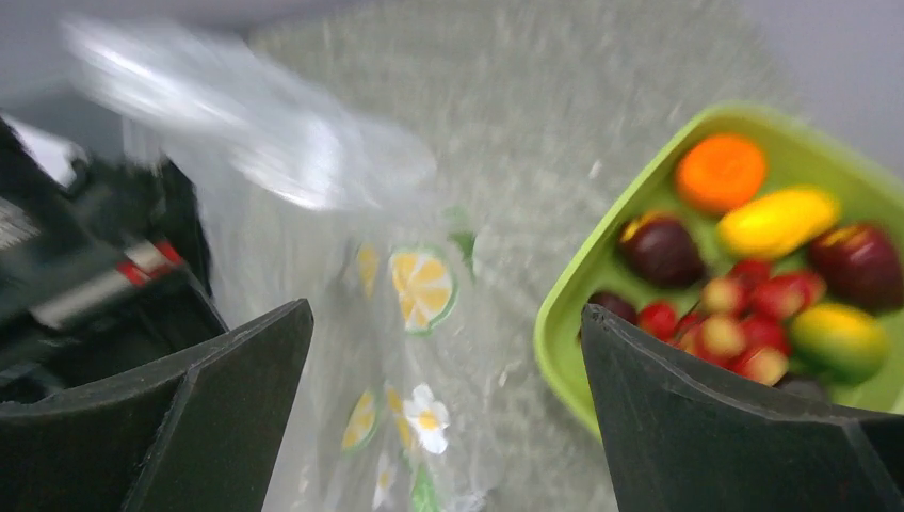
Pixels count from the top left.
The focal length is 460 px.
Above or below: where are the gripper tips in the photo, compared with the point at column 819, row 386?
above
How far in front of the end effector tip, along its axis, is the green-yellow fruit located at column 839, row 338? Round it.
12 cm
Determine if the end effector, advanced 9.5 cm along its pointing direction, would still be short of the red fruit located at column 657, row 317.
yes
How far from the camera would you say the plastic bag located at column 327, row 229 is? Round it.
52 cm
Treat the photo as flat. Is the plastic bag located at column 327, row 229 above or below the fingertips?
above
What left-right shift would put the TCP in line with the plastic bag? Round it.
15 cm to the left
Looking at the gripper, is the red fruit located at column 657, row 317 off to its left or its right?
right
